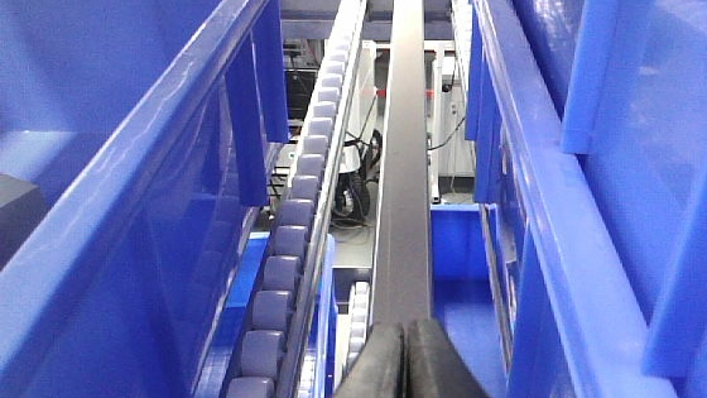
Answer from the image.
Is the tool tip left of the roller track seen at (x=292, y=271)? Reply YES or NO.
NO

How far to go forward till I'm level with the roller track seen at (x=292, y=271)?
around 294 mm

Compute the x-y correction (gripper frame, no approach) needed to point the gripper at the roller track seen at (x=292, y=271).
left by 76 mm, then down by 127 mm

